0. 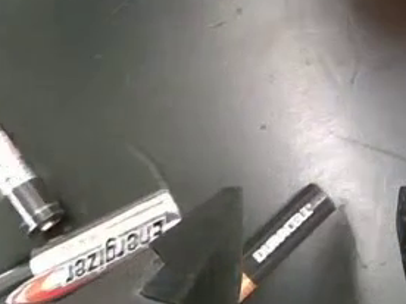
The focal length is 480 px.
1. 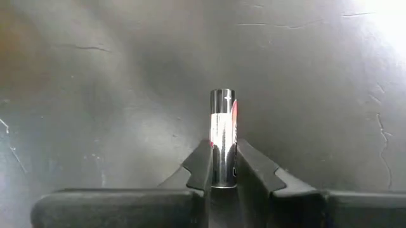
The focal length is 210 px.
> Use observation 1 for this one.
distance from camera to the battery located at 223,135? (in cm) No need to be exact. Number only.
10
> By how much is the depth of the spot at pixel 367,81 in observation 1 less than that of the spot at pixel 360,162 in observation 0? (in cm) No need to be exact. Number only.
4
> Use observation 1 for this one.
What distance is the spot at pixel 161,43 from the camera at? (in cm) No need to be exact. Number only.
12
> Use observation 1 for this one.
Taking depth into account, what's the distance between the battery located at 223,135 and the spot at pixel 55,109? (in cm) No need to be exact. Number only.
10
